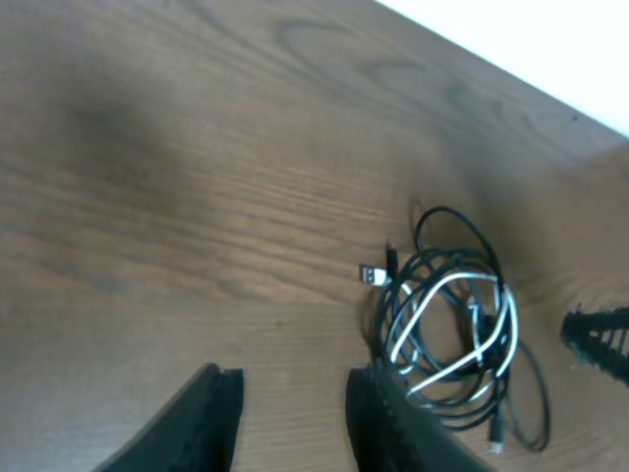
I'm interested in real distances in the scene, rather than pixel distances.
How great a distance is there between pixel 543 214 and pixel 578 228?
9.0 centimetres

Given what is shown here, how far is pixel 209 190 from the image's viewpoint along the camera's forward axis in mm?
307

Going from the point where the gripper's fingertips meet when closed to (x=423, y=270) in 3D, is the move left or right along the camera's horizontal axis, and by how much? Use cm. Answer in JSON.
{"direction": "right", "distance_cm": 11.0}

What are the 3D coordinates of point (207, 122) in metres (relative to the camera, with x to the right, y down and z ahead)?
(-0.082, -0.087, 0.321)

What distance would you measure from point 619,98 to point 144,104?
780 mm

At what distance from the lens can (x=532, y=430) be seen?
1.456 feet

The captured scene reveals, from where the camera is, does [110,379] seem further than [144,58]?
No

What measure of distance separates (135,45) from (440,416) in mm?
390

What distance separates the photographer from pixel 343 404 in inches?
12.74

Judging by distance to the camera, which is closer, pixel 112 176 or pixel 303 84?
pixel 112 176

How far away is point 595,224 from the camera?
0.662 metres

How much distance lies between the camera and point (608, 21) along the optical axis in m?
0.575

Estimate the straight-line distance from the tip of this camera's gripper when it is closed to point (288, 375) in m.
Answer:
0.220

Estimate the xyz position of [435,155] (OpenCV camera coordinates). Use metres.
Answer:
(0.133, -0.089, 0.477)

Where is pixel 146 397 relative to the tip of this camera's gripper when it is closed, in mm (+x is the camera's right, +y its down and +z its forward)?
(-94, 62, 151)

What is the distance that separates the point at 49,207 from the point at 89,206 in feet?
0.073

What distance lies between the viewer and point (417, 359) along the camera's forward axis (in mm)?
379

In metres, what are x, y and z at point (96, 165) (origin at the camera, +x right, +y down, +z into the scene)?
(-0.140, -0.045, 0.266)

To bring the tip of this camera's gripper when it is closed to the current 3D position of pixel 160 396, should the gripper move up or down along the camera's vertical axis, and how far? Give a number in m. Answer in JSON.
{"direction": "down", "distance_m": 0.063}

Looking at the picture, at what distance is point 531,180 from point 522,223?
8.2 centimetres

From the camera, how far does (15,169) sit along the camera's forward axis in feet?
0.781

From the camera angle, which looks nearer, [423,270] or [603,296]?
[423,270]

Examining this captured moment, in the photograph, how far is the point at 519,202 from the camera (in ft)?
1.813

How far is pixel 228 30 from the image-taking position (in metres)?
0.358

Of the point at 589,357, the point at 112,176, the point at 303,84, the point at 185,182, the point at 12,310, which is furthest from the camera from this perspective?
the point at 303,84

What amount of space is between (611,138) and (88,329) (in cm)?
91.0

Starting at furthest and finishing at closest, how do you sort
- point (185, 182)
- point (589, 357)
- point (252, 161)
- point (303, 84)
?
point (303, 84), point (252, 161), point (185, 182), point (589, 357)
